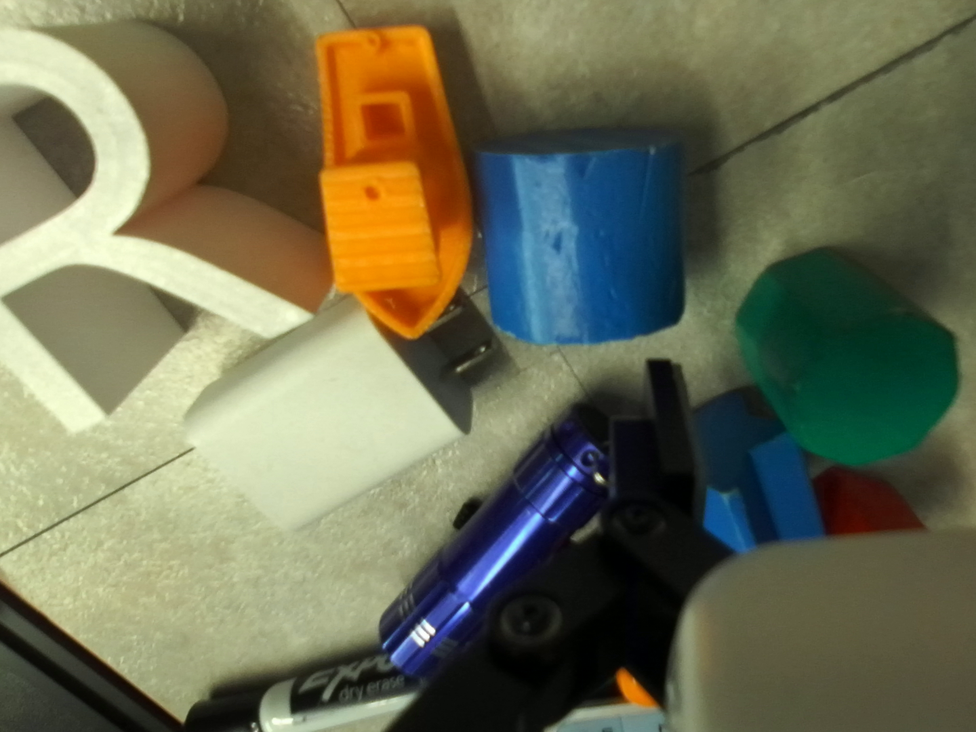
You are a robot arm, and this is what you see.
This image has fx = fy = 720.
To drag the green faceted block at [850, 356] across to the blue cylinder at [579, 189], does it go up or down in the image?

Up.

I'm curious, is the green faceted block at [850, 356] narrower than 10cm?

Yes.

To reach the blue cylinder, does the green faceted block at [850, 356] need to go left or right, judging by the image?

Left.

